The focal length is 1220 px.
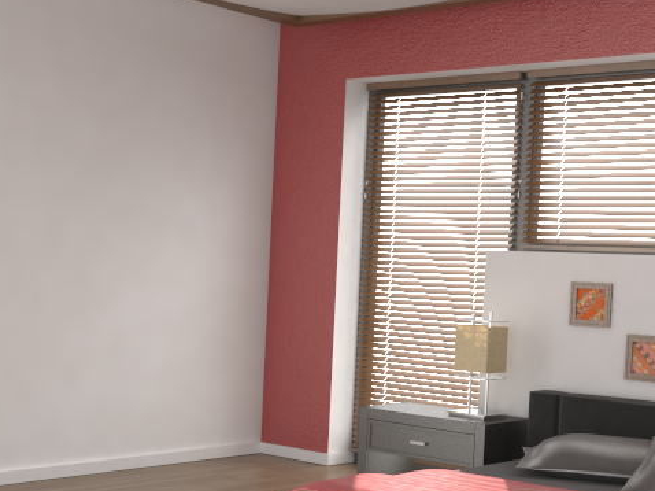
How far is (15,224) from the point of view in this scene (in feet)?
18.3

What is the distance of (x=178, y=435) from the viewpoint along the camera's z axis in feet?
21.1

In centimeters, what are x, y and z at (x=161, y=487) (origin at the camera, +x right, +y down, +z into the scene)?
(-79, 115, 569)

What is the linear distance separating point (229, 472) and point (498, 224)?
1.87m

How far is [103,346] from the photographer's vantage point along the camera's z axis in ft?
19.7

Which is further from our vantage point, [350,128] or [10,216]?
[350,128]

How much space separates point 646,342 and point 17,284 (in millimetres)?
2857

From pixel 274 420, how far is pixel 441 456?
5.23 feet

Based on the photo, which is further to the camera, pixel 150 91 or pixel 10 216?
pixel 150 91

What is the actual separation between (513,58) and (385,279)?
143cm

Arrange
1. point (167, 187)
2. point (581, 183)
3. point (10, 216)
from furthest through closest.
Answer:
point (167, 187) > point (581, 183) > point (10, 216)

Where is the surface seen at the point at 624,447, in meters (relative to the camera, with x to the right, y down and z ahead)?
(1.15, 0.79, 4.73)

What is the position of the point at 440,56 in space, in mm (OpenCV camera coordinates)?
(570, -951, 6262)

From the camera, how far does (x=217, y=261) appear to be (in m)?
6.62

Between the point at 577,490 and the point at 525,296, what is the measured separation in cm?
146

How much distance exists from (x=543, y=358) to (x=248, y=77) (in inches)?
91.4

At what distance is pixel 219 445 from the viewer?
6.67m

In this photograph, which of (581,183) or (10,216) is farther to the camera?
(581,183)

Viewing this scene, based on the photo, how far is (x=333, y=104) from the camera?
6.69 meters

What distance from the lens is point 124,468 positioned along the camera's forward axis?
6.11 metres

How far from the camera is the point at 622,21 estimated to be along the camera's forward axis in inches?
222

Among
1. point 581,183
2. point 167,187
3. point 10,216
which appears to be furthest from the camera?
point 167,187

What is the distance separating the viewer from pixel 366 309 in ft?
22.2
